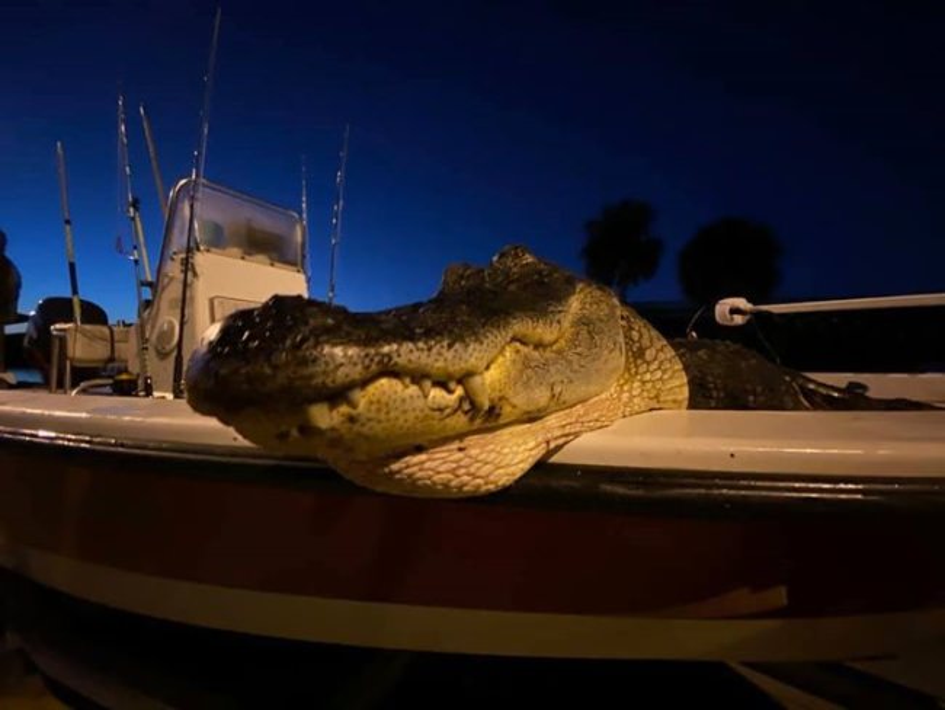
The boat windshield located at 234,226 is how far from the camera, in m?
~4.380 metres
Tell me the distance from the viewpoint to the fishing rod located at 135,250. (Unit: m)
~4.005 metres
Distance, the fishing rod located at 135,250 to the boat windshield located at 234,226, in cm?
~57.6 centimetres
